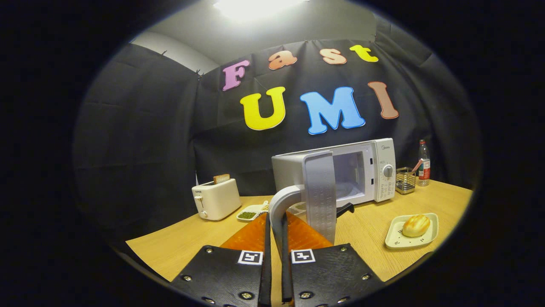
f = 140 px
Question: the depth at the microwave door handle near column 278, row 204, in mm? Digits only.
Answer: 124

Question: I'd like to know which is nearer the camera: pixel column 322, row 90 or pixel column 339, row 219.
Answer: pixel column 339, row 219

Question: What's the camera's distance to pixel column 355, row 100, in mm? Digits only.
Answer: 652

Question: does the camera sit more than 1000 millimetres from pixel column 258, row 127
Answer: Nope.

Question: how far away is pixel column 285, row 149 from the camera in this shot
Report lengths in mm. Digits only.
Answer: 781

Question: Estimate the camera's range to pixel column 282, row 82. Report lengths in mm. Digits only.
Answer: 791

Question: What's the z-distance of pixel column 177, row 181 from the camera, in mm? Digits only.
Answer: 747

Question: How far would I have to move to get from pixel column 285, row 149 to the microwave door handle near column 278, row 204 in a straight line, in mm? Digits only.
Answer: 669

